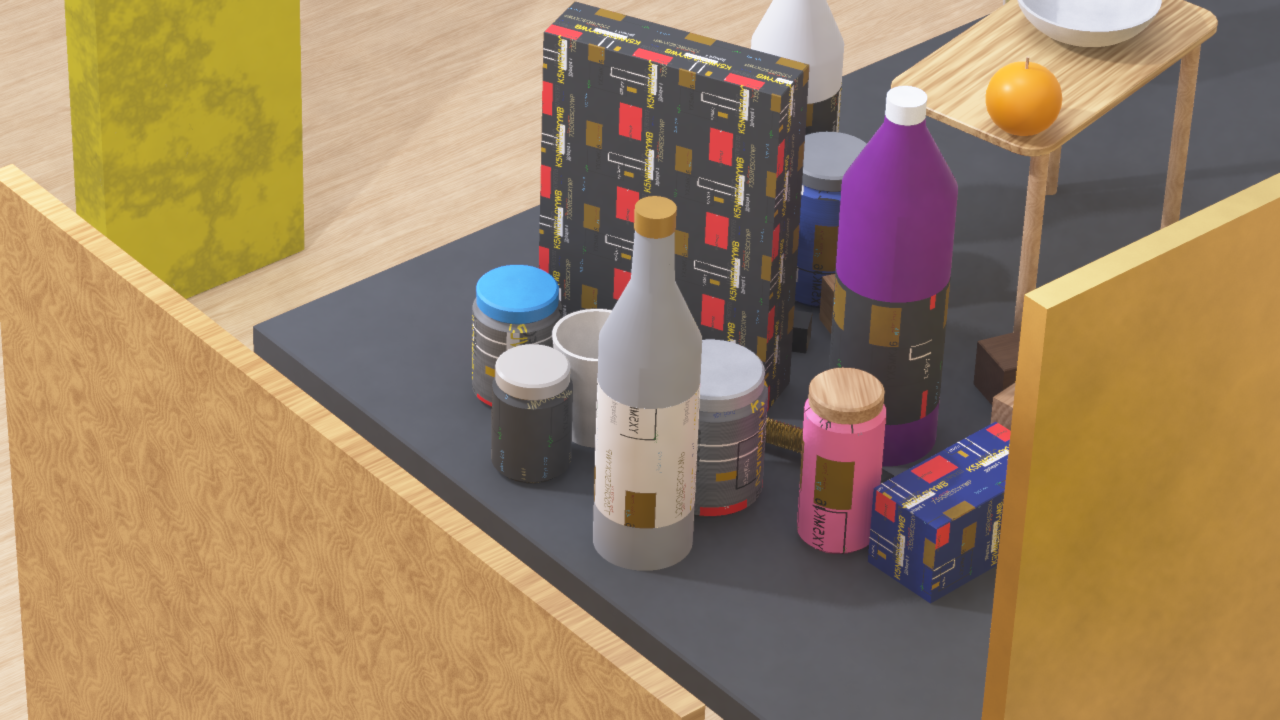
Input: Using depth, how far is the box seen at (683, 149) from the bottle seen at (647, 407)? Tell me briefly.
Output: Somewhere around 0.25m.
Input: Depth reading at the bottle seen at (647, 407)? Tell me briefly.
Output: About 3.05m.
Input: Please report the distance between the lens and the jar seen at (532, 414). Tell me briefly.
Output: Maybe 3.18m.
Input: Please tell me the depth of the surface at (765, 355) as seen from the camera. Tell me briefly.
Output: Roughly 3.27m.
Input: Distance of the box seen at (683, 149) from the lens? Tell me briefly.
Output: Its depth is about 3.20m.
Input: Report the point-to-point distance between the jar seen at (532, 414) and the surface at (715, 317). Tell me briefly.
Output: Estimated: 0.18m.
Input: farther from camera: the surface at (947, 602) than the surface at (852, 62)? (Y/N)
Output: N.
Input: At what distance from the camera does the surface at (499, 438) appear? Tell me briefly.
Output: 3.20m or so.
